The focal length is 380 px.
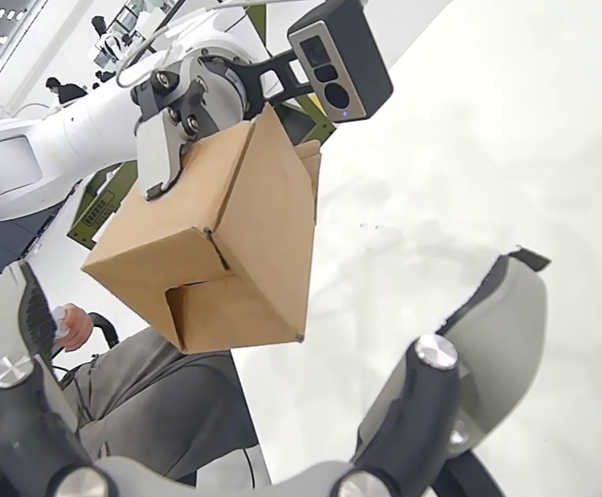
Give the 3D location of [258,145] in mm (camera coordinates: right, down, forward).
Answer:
(-21, -52, 183)

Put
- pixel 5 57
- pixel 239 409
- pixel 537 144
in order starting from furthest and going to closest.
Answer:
1. pixel 5 57
2. pixel 239 409
3. pixel 537 144

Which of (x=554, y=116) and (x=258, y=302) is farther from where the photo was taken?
(x=554, y=116)

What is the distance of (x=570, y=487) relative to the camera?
0.795 ft

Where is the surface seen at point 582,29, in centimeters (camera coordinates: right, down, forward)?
(29.1, -22.5, 39.6)

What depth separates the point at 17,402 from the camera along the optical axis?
0.066m

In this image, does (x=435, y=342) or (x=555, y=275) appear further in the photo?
(x=555, y=275)

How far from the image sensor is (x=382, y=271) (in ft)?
1.378

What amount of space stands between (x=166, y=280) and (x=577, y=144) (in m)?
0.366

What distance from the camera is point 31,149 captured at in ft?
1.163

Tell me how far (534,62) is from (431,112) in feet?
0.381

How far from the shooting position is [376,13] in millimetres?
1895

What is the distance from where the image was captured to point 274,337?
0.189 meters

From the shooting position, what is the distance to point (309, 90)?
0.886 ft

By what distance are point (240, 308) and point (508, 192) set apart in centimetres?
29.9

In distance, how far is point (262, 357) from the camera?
1.570 feet

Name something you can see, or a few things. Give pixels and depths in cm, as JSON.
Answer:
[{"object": "table", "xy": [538, 111], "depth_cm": 38.6}, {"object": "carton", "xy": [258, 233], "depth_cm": 17.0}]

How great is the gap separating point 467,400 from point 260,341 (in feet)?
0.409
